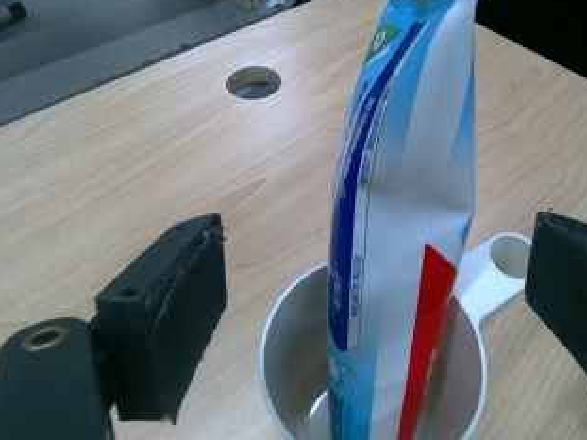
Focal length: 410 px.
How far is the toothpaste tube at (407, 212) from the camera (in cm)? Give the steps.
Real size ≈ 4.0 cm
Endpoints: (335, 207), (470, 217)
Size in the image = √((470 − 335)² + (217 − 207)²) = 135 px
Distance = focal length × real size ÷ size in the image = 410 × 4.0 ÷ 135 = 12.1 cm
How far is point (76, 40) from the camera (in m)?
1.456
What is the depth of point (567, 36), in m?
0.618
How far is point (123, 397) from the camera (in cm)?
6.7
